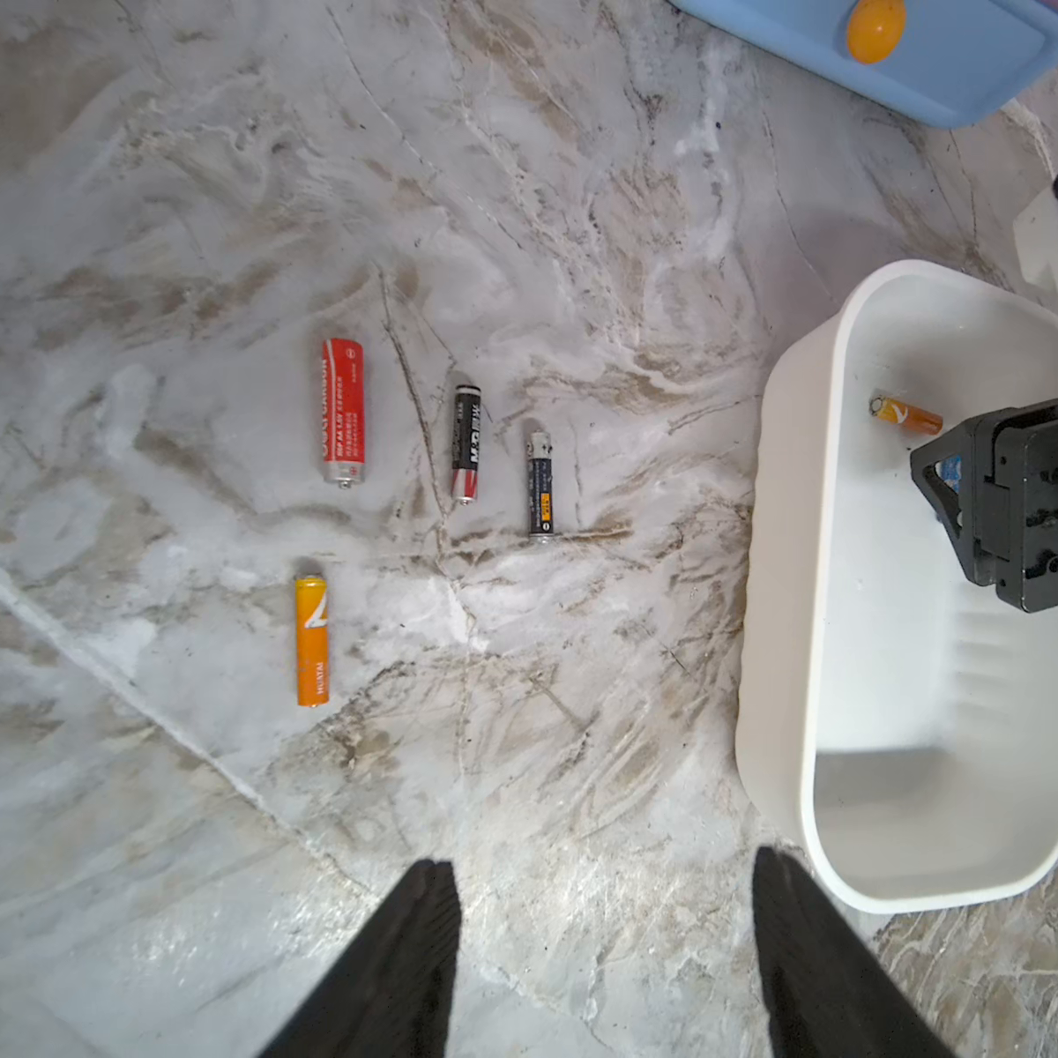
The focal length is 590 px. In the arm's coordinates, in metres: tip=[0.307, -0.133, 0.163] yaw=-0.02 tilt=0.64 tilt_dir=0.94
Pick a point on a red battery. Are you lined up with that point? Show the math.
Red battery: pixel (343, 412)
Where the gripper would land if lowered straight down: (457, 702)
Gap right in the picture ≈ -0.042 m
Gap up in the picture ≈ 0.102 m
Picture right, in the arm's axes = (cos(yaw), sin(yaw)) = (cos(-0.02), sin(-0.02)) = (1.000, -0.020)
Picture up, in the arm's axes = (-sin(yaw), cos(yaw)) = (0.020, 1.000)
Move = gap right × picture right + gap up × picture up = -0.042 × (1.000, -0.020) + 0.102 × (0.020, 1.000) = (-0.040, 0.103) m
New position = tip + move = (0.307, -0.133) + (-0.040, 0.103) = (0.267, -0.030) m
Length of the move = √((-0.040)² + 0.103²) = 0.110 m
Lined up (within 0.02 m)? 0.110 ≥ 0.02, so no
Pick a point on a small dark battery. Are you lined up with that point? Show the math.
Small dark battery: pixel (538, 486)
Where the gripper would land if lowered straight down: (457, 702)
Gap right in the picture ≈ 0.030 m
Gap up in the picture ≈ 0.082 m
Picture right, in the arm's axes = (cos(yaw), sin(yaw)) = (cos(-0.02), sin(-0.02)) = (1.000, -0.020)
Picture up, in the arm's axes = (-sin(yaw), cos(yaw)) = (0.020, 1.000)
Move = gap right × picture right + gap up × picture up = 0.030 × (1.000, -0.020) + 0.082 × (0.020, 1.000) = (0.032, 0.081) m
New position = tip + move = (0.307, -0.133) + (0.032, 0.081) = (0.339, -0.052) m
Length of the move = √(0.032² + 0.081²) = 0.087 m
Lined up (within 0.02 m)? 0.087 ≥ 0.02, so no
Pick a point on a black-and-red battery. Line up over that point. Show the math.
Black-and-red battery: pixel (465, 443)
Where the gripper would land if lowered straight down: (457, 702)
Gap right in the picture ≈ 0.001 m
Gap up in the picture ≈ 0.096 m
Picture right, in the arm's axes = (cos(yaw), sin(yaw)) = (cos(-0.02), sin(-0.02)) = (1.000, -0.020)
Picture up, in the arm's axes = (-sin(yaw), cos(yaw)) = (0.020, 1.000)
Move = gap right × picture right + gap up × picture up = 0.001 × (1.000, -0.020) + 0.096 × (0.020, 1.000) = (0.003, 0.096) m
New position = tip + move = (0.307, -0.133) + (0.003, 0.096) = (0.310, -0.037) m
Length of the move = √(0.003² + 0.096²) = 0.096 m
Lined up to begin with (within 0.02 m)? 0.096 ≥ 0.02, so no
